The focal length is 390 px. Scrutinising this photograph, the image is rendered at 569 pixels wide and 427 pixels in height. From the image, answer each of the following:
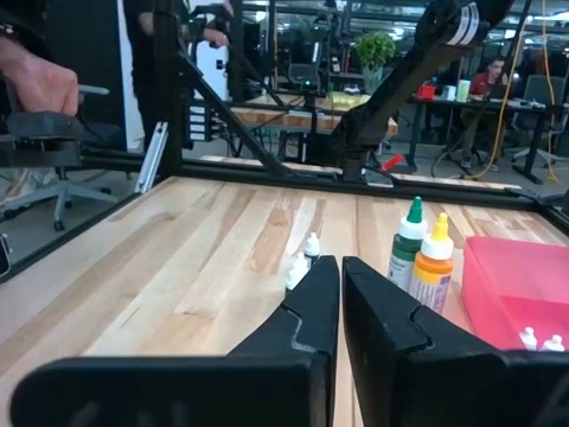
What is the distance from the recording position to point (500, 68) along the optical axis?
3.628 m

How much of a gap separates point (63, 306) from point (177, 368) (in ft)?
1.349

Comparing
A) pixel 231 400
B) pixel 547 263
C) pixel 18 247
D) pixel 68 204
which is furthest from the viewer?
pixel 68 204

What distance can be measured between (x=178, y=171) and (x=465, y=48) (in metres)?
0.560

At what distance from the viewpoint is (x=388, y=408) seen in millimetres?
68

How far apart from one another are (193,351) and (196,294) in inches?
3.42

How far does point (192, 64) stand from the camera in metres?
0.735

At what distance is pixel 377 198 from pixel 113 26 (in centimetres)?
316.9

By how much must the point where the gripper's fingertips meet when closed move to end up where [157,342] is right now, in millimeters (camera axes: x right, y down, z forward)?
(-128, 94, 236)

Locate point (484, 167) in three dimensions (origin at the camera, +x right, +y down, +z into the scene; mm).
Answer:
(2254, -514, 4194)

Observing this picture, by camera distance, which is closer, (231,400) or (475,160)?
(231,400)

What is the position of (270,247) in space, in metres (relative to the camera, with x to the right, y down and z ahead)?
(-0.017, 0.046, 0.526)

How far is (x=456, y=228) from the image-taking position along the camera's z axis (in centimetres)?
61.4

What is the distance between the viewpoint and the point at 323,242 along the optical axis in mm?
545

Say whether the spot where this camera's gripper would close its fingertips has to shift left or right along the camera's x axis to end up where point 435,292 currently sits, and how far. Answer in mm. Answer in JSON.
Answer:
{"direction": "right", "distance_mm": 121}

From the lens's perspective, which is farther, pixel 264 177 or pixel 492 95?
pixel 492 95

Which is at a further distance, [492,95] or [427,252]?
[492,95]

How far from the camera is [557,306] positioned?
415 millimetres

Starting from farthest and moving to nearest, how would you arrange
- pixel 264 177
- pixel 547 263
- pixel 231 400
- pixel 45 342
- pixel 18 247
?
1. pixel 18 247
2. pixel 264 177
3. pixel 547 263
4. pixel 45 342
5. pixel 231 400

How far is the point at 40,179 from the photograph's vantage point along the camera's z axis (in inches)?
119.74

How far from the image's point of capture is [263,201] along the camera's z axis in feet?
2.265

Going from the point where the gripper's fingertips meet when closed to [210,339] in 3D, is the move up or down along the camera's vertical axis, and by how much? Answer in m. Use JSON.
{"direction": "down", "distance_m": 0.095}

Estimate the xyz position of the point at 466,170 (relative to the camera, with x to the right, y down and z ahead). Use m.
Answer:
(1.970, -0.467, 4.038)

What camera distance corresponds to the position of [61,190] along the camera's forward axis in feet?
9.414

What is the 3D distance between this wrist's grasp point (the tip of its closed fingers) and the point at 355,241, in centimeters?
45.4

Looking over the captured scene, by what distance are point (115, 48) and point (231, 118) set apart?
115.19 inches

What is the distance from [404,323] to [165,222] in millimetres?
555
